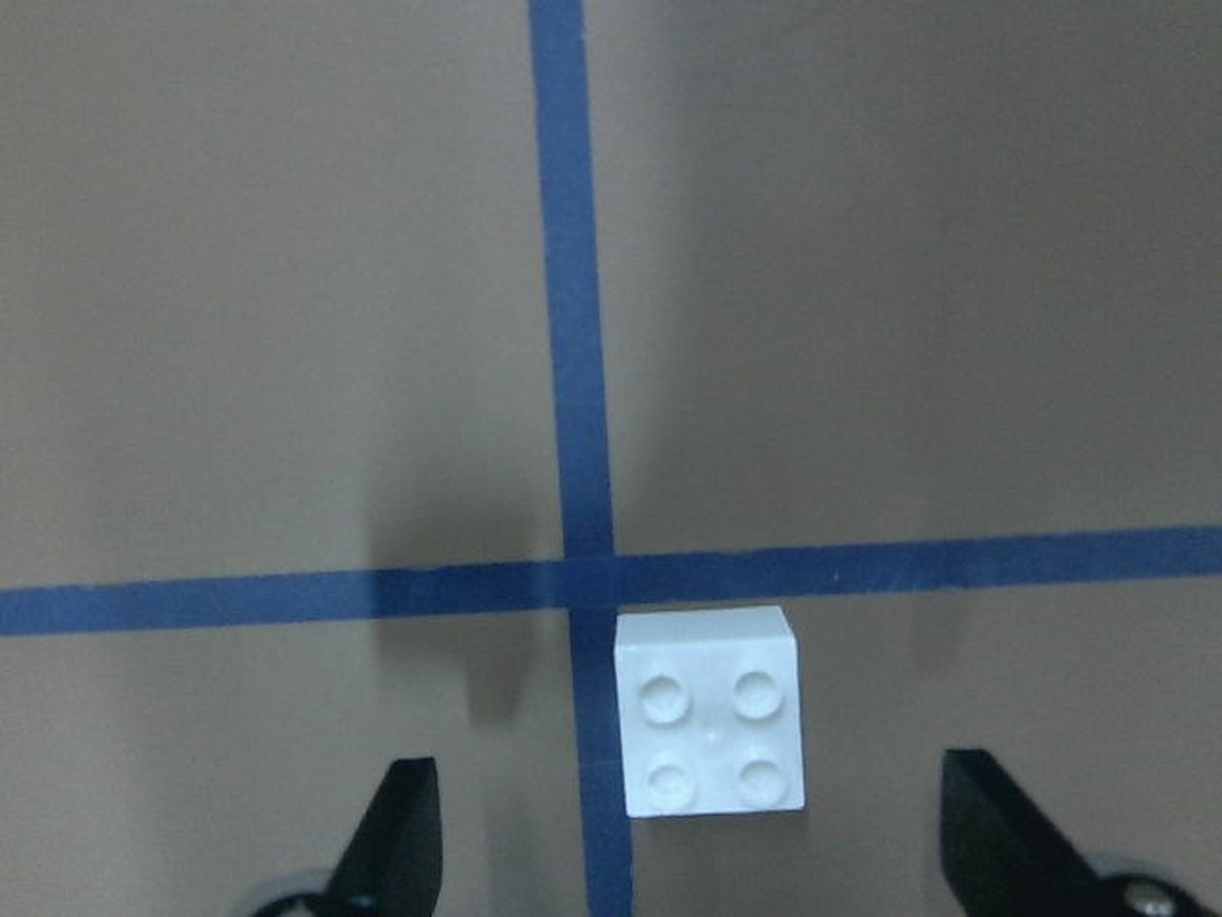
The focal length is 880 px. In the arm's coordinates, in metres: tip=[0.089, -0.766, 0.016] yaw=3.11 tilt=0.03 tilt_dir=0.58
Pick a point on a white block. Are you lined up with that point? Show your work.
White block: at (707, 679)
Where the gripper would land: (684, 778)
Gap right in the image ≈ 0.003 m
Gap up in the image ≈ 0.021 m
Image right, in the arm's axes = (cos(yaw), sin(yaw)) = (cos(3.11), sin(3.11)) = (-1.000, 0.032)
Image up, in the arm's axes = (-sin(yaw), cos(yaw)) = (-0.032, -1.000)
Move = gap right × image right + gap up × image up = 0.003 × (-1.000, 0.032) + 0.021 × (-0.032, -1.000) = (-0.004, -0.021) m
Target = tip + move = (0.089, -0.766) + (-0.004, -0.021) = (0.085, -0.787) m
Distance to move = √((-0.004)² + (-0.021)²) = 0.021 m
Lined up (within 0.02 m)? 0.021 ≥ 0.02, so no
